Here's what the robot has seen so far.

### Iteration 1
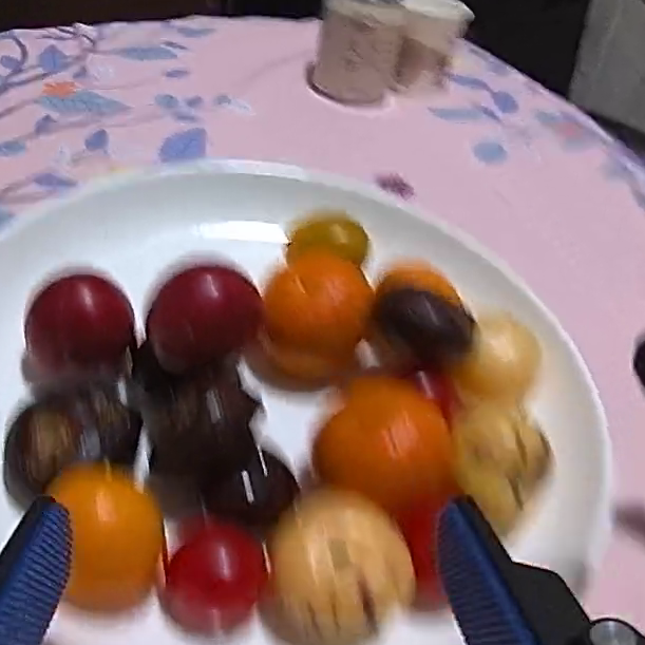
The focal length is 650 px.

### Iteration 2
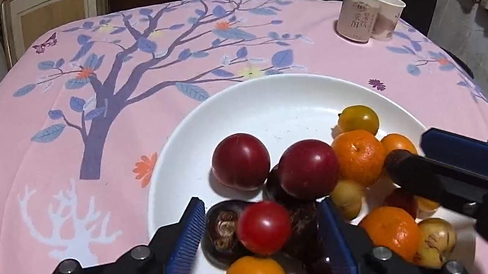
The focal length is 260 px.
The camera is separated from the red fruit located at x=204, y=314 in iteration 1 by 198 millimeters.
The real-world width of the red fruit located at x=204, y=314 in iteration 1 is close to 38 millimeters.
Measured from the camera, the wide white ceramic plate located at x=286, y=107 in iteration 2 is 246 millimeters away.
